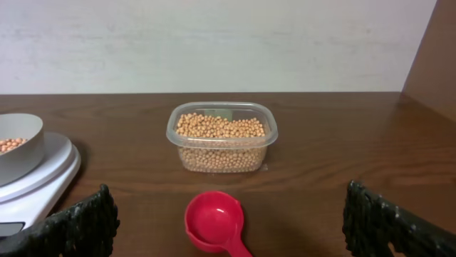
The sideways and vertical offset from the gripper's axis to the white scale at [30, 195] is 23.9cm to the left and 12.1cm down.
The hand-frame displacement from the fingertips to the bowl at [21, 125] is 29.6cm to the left, 6.3cm down and 22.8cm forward.
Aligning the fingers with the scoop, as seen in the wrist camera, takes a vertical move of 13.4cm down.
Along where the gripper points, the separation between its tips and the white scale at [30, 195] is 14.7cm.
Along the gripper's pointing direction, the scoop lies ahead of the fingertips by 13.1cm.
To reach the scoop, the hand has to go left.
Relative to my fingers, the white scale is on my left.
